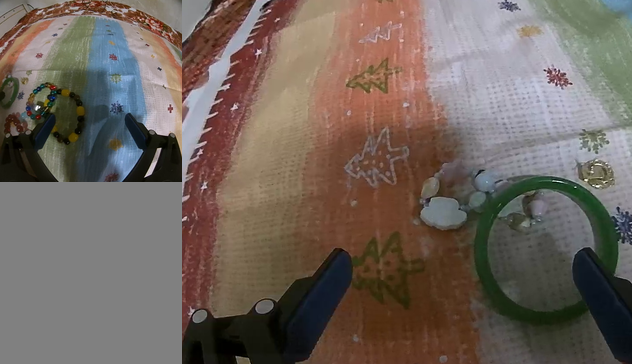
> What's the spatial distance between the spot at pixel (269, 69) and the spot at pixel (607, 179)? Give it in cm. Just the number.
31.6
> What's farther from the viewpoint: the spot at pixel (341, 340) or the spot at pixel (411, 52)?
spot at pixel (411, 52)
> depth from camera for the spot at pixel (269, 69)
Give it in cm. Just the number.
24.7
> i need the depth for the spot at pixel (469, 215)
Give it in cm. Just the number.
13.4
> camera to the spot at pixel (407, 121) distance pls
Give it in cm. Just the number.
16.8
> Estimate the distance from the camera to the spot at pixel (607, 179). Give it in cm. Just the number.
12.2
